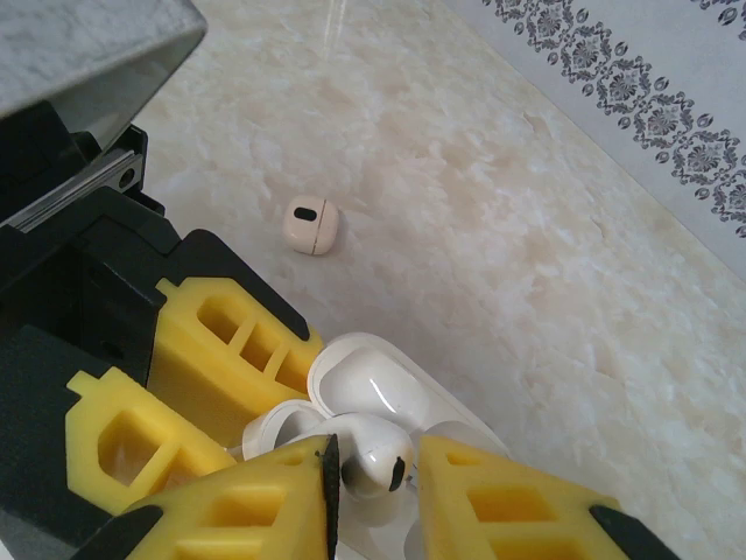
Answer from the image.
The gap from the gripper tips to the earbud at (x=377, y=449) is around 0.006 m.
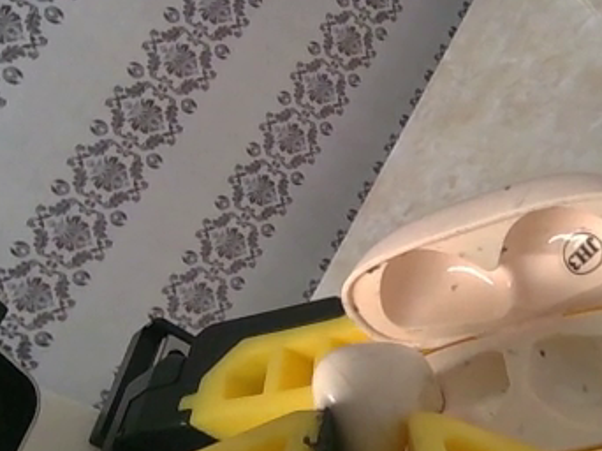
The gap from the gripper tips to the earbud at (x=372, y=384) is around 0.009 m.
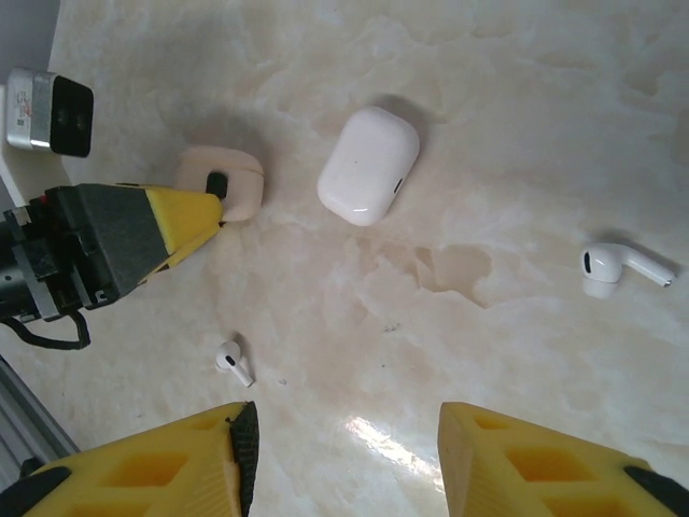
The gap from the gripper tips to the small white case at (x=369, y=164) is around 0.151 m.
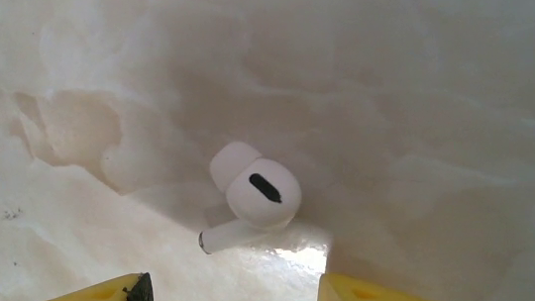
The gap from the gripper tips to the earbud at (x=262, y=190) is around 0.028 m.
